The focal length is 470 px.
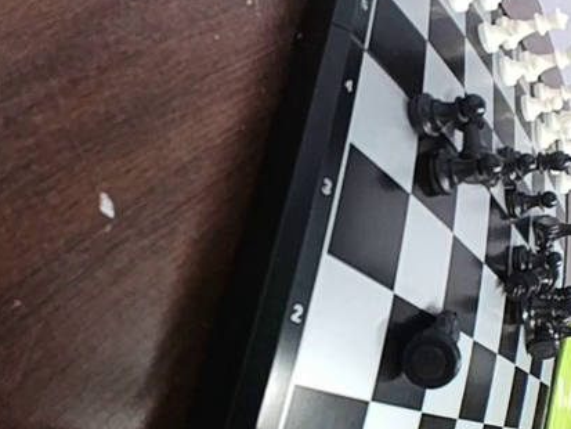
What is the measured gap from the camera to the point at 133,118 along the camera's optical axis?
0.313ft

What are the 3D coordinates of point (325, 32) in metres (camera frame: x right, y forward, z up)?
(0.012, 0.125, 0.051)

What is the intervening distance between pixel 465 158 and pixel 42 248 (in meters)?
0.13

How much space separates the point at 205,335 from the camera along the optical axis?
0.10 metres

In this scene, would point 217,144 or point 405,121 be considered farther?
point 405,121

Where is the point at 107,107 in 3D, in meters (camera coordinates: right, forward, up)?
(-0.037, 0.091, 0.023)

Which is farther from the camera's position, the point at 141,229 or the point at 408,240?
the point at 408,240

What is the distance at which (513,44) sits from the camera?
0.750 ft

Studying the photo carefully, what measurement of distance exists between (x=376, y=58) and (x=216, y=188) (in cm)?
6.5

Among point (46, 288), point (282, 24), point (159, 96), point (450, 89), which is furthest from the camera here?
point (450, 89)

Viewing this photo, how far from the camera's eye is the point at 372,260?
0.12 metres

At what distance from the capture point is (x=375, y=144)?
129 mm

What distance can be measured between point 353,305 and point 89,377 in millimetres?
66

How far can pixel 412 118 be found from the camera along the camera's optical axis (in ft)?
0.47

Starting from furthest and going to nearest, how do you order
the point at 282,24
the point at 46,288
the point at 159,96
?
the point at 282,24 → the point at 159,96 → the point at 46,288

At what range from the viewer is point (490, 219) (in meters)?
0.19

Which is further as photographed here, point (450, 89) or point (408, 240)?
point (450, 89)

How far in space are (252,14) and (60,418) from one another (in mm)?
112

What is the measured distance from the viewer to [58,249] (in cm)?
8.2

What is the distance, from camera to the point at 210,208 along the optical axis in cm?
10.8

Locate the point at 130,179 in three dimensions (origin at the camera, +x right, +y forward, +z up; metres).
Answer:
(-0.032, 0.094, 0.008)

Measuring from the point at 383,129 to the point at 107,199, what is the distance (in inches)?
3.18

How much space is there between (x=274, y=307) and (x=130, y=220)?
3.6 centimetres
